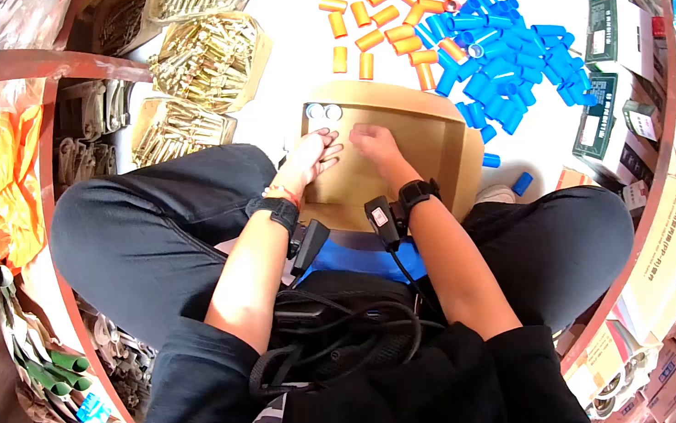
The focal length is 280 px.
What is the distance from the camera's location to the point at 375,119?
56.7cm

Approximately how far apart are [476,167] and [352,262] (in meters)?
0.29

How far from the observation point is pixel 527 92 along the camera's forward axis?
434 millimetres

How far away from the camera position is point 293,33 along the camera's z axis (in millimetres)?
455

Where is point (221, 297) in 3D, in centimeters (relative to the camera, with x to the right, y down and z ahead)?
(-10.0, 7.2, 21.8)

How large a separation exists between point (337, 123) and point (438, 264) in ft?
1.11

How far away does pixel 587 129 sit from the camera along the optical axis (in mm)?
449

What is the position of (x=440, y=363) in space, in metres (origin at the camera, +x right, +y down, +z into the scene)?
(0.075, 0.110, 0.174)

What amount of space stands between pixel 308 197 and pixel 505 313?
446 millimetres

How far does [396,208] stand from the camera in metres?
0.35

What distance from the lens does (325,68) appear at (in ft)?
1.53

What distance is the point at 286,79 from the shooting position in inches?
18.88

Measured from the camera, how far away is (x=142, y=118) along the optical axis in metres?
0.45

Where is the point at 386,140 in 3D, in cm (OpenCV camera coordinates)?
(7.0, -10.5, 40.2)

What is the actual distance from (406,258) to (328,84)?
0.33 meters

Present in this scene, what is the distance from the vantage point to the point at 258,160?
17.13 inches
